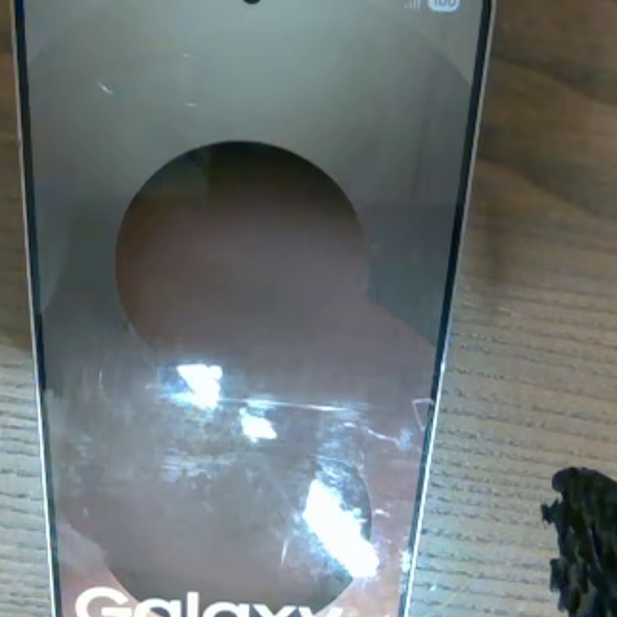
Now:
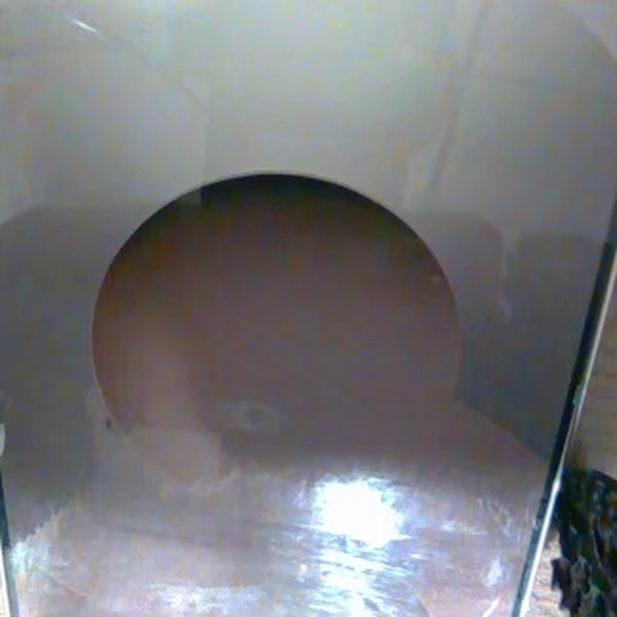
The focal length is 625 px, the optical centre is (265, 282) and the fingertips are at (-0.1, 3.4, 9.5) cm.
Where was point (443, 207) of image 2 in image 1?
[352, 165]
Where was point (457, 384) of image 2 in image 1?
[367, 289]
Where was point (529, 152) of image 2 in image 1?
[411, 131]
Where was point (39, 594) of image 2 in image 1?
[69, 465]
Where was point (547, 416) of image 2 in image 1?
[431, 313]
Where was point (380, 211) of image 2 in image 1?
[312, 168]
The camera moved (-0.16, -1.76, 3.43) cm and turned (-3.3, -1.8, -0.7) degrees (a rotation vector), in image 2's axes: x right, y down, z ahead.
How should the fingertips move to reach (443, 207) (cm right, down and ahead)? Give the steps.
Match in image 1: (352, 165)
Lens distortion: small
Corrected for the turn = (352, 165) rotated by (3.3, 1.8, 0.7) degrees = (375, 128)
Shift in y = 128 - 207 = -79 px
Pixels from centre = 128 - 282 = -154 px
Depth = (focal length * move down - pixels from centre * move ahead) / shift = (625 * (-1.76) - (-154) * 3.43) / (-79) = (-1100 - (-528.22)) / (-79) = -571.78 / (-79) = 7.2 cm
Right of the camera = (x - centre x) * depth / focal length = (443 - 265) * 7.2 / 625 = 2.1 cm
Down from the camera = (y - centre y) * depth / focal length = (207 - 282) * 7.2 / 625 = -0.9 cm
From the fingertips = (right, down, depth) - fingertips = (2.1, -0.9, 7.2) - (-0.1, 3.4, 9.5) = (2.2, -4.3, -2.3) cm
Between the fingers? no
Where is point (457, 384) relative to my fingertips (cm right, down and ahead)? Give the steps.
Match in image 1: (367, 289)
Lens distortion: small
Corrected for the turn = (367, 289) rotated by (3.3, 1.8, 0.7) degrees = (388, 254)
Shift in y = 254 - 384 = -130 px
Pixels from centre = 254 - 282 = -28 px
Depth = (focal length * move down - pixels from centre * move ahead) / shift = (625 * (-1.76) - (-28) * 3.43) / (-130) = (-1100 - (-96.04)) / (-130) = -1003.96 / (-130) = 7.7 cm
Right of the camera = (x - centre x) * depth / focal length = (457 - 265) * 7.7 / 625 = 2.4 cm
Down from the camera = (y - centre y) * depth / focal length = (384 - 282) * 7.7 / 625 = 1.3 cm
From the fingertips = (right, down, depth) - fingertips = (2.4, 1.3, 7.7) - (-0.1, 3.4, 9.5) = (2.5, -2.1, -1.8) cm
Between the fingers? no
